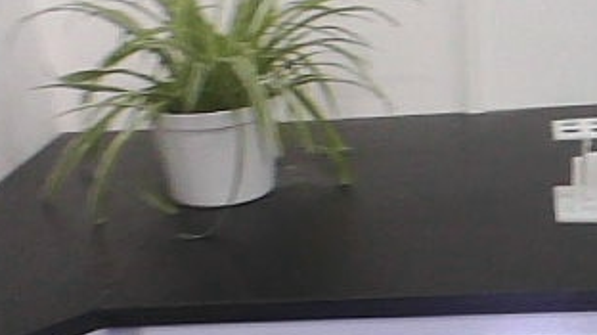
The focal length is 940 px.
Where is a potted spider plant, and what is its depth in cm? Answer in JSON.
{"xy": [230, 73], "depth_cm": 115.4}
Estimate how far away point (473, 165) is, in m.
1.294
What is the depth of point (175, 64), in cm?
115.4
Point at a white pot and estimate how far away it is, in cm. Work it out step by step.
Pixel: (217, 156)
Endpoints: (164, 162), (274, 154)
Span in the image = sqrt((274 - 164)^2 + (162 - 154)^2) = 110 px
Actual span: about 14.3 cm
Distance from the camera = focal length * actual span / span in the image = 940 * 14.3 / 110 = 122.2 cm
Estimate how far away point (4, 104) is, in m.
1.438
